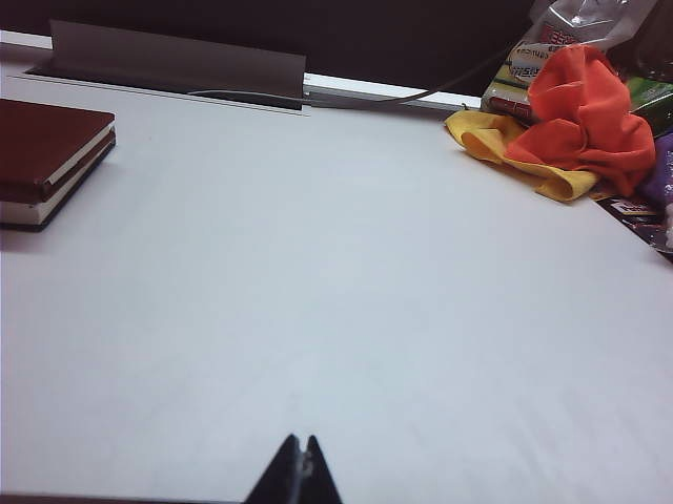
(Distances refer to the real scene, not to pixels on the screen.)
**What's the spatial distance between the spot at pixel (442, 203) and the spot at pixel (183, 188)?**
262 mm

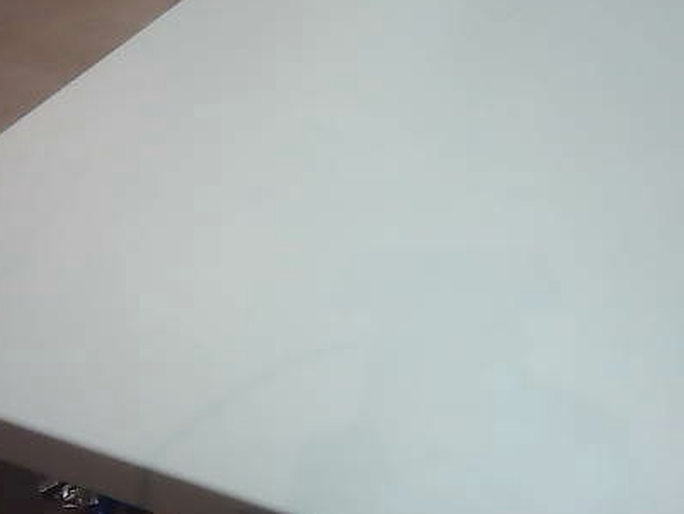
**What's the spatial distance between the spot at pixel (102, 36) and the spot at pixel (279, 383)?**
1842 mm

